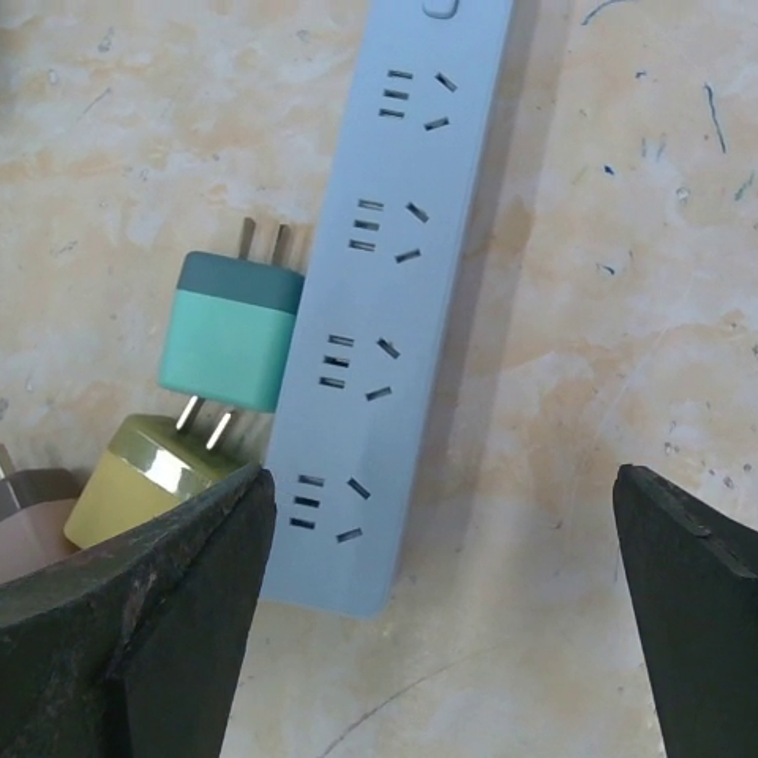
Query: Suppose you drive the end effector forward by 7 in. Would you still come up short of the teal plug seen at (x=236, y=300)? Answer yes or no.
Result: no
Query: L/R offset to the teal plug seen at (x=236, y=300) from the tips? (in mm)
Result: 68 mm to the left
